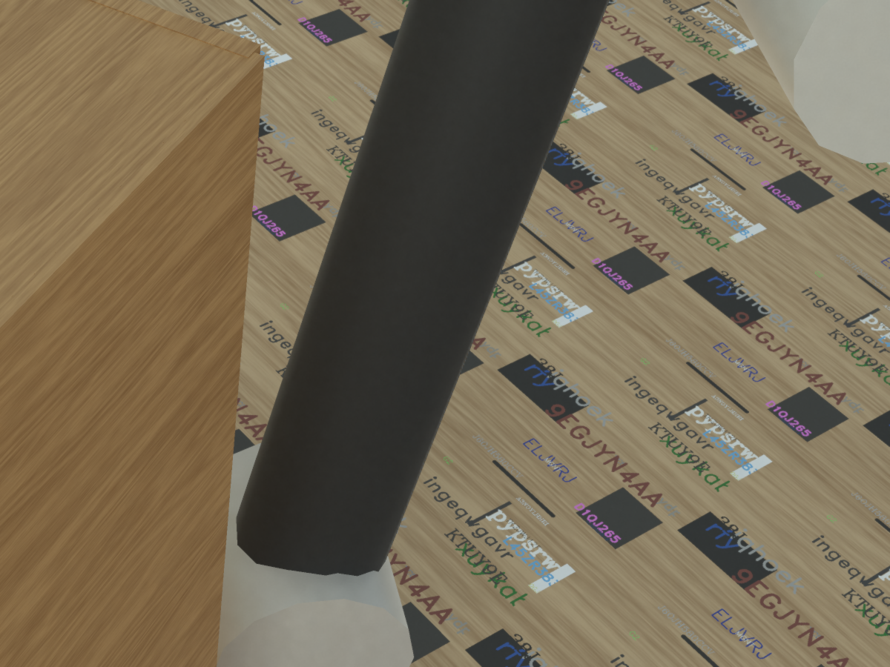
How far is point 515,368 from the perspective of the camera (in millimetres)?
1353

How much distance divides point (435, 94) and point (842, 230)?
0.737 m

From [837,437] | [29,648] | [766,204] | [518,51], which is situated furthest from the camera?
[766,204]

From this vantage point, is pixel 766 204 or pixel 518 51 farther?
pixel 766 204

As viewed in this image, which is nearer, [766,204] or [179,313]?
[179,313]

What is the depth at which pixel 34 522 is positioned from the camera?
0.641 m

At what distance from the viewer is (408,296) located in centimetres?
86.2

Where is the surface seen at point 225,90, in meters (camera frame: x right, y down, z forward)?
(-0.065, -0.072, 0.661)

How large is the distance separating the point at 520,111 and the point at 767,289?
65.6 cm

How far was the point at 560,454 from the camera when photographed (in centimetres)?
130.2

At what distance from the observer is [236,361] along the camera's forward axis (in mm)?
755

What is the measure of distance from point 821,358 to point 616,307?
0.131 meters

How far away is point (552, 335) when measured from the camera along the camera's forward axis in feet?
4.529

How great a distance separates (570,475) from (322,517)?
374mm

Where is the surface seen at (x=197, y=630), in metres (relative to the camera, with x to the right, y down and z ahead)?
(-0.091, 0.110, 0.825)

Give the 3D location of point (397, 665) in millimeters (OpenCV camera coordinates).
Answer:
(-21, 147, 986)

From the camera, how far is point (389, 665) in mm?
985

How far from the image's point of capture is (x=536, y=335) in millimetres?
1379

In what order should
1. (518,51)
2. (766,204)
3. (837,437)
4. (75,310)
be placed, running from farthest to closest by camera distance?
(766,204)
(837,437)
(518,51)
(75,310)

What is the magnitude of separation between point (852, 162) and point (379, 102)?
2.550 ft

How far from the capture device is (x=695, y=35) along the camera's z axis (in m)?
1.653

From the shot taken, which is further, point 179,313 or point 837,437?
point 837,437

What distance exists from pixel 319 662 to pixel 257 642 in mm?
33
